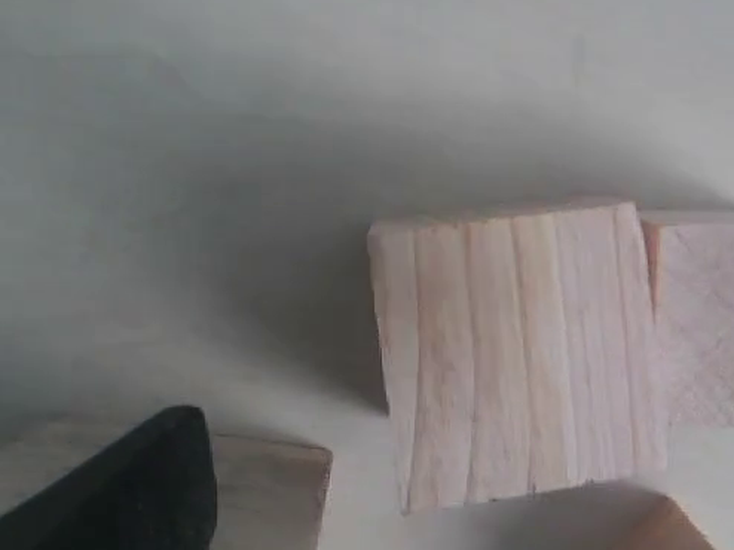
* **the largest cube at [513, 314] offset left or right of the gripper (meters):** 0.007 to the right
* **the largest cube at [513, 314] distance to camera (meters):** 0.155
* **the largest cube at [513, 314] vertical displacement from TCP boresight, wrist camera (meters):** 0.006 up
